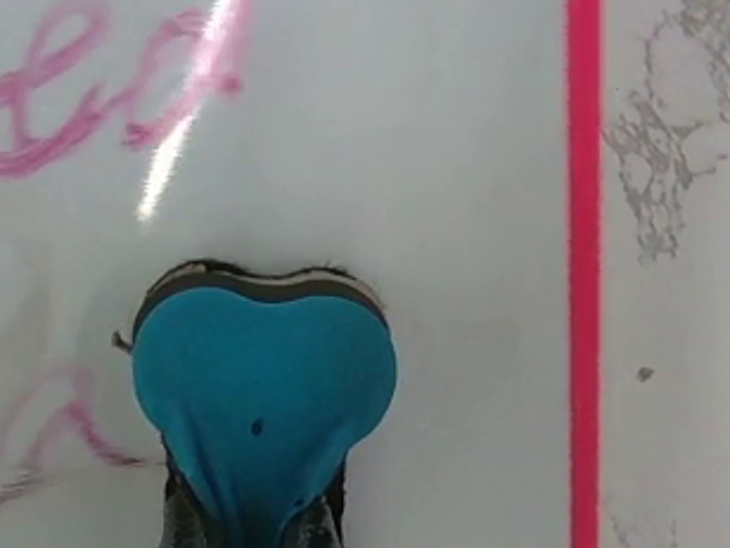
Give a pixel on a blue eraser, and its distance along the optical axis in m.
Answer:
(264,380), 0.131 m

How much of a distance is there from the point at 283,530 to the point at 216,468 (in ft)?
0.042

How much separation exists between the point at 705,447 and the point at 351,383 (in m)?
0.171

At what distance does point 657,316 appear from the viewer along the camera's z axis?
276 millimetres

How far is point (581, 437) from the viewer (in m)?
0.262

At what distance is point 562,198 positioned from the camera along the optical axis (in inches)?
11.07

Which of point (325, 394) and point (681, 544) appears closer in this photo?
point (325, 394)

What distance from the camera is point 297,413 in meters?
0.130

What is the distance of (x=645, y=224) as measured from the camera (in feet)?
0.928

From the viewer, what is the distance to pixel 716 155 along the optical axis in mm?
293

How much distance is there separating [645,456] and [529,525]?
0.128 feet

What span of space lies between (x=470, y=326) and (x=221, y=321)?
0.142m

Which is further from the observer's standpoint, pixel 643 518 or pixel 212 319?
pixel 643 518

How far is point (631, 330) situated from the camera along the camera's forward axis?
0.273 m

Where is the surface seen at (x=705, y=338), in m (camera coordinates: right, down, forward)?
(0.097, 0.019, 0.277)

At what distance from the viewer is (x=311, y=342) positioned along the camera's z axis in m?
0.133

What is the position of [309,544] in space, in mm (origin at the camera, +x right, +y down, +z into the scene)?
(-7, 35, 117)
